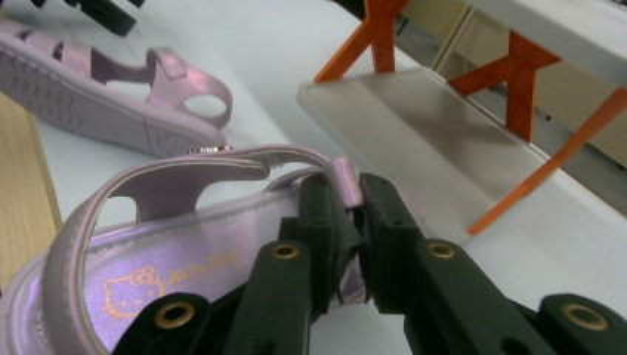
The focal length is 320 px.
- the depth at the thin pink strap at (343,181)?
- It's roughly 11.3 cm from the lens.
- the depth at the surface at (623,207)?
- It's roughly 163.2 cm from the lens.
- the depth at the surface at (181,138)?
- It's roughly 23.0 cm from the lens.
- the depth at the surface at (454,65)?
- It's roughly 170.0 cm from the lens.
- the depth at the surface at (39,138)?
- It's roughly 24.6 cm from the lens.
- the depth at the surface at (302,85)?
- It's roughly 37.1 cm from the lens.
